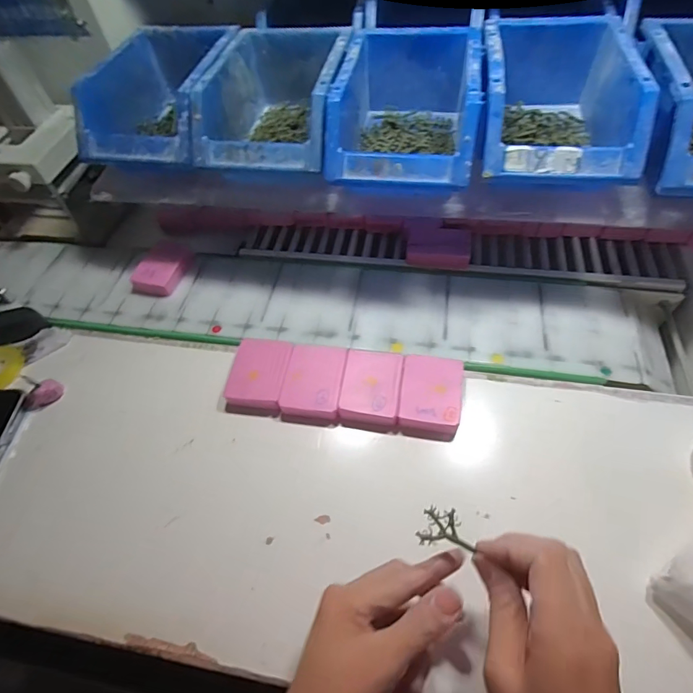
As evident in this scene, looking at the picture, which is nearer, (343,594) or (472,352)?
(343,594)

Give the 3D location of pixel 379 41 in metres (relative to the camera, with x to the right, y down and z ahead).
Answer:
(0.033, -0.302, 0.425)

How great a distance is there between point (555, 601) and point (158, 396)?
351 millimetres

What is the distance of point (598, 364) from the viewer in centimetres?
39.6

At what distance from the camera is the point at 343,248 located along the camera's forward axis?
522 millimetres

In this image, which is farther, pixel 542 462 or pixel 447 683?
pixel 542 462

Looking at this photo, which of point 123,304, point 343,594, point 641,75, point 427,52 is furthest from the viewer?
point 123,304

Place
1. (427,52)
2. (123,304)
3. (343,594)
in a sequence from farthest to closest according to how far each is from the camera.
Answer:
(123,304) > (427,52) > (343,594)

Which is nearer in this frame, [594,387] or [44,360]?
[594,387]

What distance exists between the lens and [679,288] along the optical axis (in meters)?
0.452

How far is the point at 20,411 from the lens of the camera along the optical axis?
16.14 inches

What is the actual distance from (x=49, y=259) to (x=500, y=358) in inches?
21.27

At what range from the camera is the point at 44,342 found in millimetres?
460

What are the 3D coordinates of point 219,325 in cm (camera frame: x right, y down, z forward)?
(-13.5, -2.3, 45.3)

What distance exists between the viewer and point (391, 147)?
16.69 inches

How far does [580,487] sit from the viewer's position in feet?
1.254

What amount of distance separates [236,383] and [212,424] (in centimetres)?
4.3

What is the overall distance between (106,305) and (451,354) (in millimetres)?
384

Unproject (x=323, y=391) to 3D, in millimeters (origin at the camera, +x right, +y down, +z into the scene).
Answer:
(-21, 41, 389)

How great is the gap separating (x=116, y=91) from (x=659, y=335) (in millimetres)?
608

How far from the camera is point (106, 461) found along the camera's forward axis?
1.271 ft

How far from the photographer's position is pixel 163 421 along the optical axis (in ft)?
1.295

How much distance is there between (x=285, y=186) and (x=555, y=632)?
39.1cm
